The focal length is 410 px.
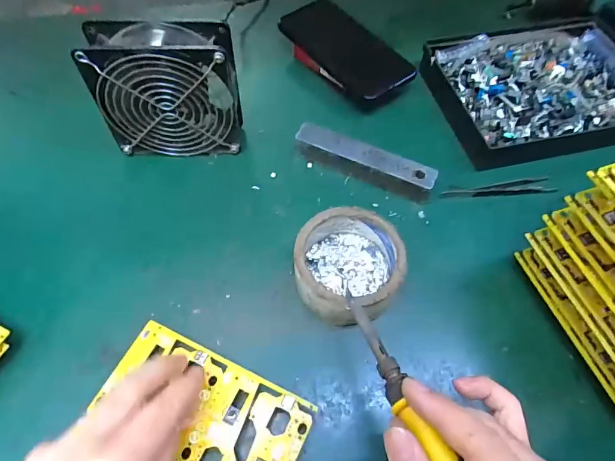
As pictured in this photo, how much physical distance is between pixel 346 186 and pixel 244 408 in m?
0.220

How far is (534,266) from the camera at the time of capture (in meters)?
0.332

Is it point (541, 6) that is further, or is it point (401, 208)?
point (541, 6)

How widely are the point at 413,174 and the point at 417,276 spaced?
94mm

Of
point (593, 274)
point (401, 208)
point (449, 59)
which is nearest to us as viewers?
point (593, 274)

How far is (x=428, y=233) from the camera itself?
377mm

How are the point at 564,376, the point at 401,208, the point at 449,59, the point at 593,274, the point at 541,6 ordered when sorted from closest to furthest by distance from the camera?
the point at 593,274
the point at 564,376
the point at 401,208
the point at 449,59
the point at 541,6

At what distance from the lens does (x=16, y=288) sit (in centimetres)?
32.7

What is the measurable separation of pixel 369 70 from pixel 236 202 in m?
0.209

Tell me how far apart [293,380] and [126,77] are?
0.903ft

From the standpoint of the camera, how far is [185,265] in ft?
1.150

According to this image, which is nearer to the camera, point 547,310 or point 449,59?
point 547,310

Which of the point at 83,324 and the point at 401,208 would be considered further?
the point at 401,208

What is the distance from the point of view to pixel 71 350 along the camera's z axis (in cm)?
30.4

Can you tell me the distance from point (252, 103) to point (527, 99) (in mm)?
291

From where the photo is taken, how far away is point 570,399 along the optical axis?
304 millimetres

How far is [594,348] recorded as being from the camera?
0.296m

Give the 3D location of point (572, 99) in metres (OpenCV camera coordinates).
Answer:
(0.276, -0.136, 0.423)

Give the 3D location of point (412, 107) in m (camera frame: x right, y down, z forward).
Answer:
(0.120, -0.141, 0.464)

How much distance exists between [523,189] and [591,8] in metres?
0.319

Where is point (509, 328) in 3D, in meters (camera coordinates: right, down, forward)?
(0.166, 0.081, 0.335)

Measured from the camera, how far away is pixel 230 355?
31.2cm

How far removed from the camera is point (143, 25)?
330 mm
